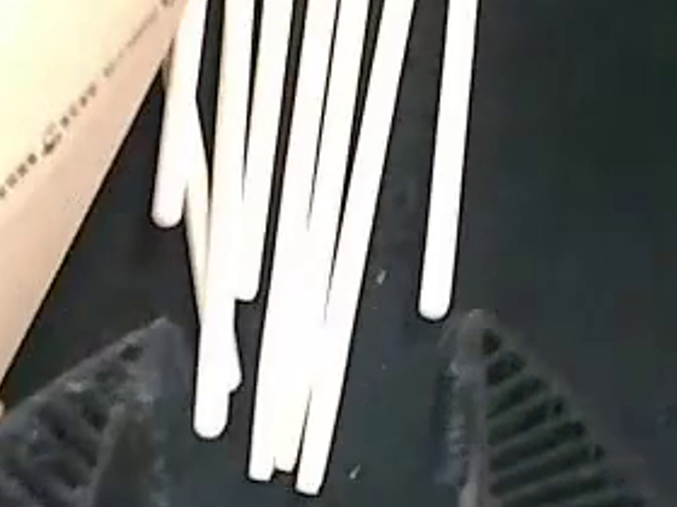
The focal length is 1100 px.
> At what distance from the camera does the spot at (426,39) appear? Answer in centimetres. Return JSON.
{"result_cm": 22.1}
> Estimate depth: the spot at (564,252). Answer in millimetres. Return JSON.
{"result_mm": 231}
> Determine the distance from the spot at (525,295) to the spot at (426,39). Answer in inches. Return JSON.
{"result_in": 2.2}
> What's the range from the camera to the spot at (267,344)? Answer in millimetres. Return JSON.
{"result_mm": 212}
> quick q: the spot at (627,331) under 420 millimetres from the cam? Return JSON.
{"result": true}
